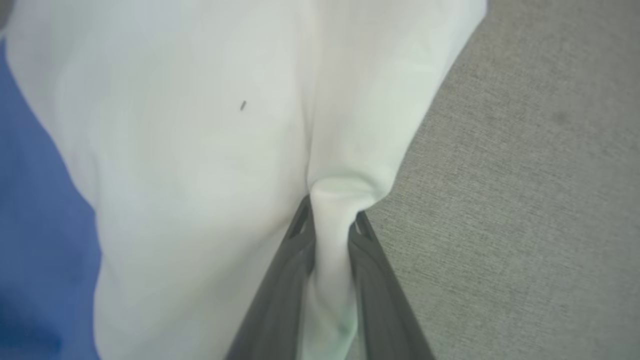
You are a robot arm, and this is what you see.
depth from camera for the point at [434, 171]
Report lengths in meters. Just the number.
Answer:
0.126
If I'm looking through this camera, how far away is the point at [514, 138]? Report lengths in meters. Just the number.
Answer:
0.129
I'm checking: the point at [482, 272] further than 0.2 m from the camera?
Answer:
no
